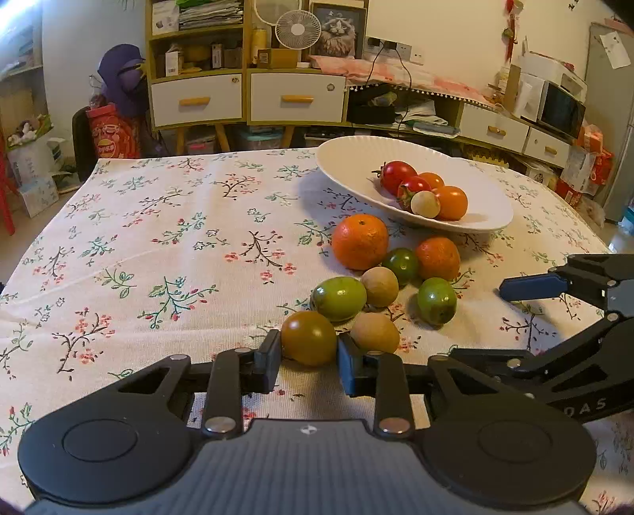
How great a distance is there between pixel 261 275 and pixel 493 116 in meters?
1.449

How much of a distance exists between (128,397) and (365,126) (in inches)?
48.67

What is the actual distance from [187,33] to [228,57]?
21.8 centimetres

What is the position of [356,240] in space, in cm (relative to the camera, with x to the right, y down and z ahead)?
(3.4, -2.1, 20.2)

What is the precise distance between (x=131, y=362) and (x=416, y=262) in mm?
200

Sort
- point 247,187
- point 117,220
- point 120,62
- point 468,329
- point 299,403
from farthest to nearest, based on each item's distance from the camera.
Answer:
point 120,62
point 247,187
point 117,220
point 468,329
point 299,403

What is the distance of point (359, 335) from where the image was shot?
15.8 centimetres

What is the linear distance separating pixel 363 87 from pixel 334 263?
1.057 metres

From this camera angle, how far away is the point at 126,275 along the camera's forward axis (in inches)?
7.77

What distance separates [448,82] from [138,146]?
56.95 inches

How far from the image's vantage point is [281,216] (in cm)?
26.2

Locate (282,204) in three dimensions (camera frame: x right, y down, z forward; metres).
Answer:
(-0.024, -0.064, 0.276)

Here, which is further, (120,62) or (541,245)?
(120,62)

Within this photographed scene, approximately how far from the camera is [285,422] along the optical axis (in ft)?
0.206

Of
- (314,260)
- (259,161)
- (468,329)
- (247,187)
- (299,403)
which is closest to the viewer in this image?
(299,403)

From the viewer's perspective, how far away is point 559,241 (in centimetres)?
26.9

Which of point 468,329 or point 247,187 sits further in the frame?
point 247,187

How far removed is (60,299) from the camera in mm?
172

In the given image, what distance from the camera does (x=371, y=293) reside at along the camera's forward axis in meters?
0.186

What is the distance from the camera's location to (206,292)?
19.3 cm

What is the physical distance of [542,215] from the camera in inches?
12.83

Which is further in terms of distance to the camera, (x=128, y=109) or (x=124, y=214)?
(x=128, y=109)

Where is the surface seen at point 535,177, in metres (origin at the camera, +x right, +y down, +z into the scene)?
(1.314, -0.543, 1.261)
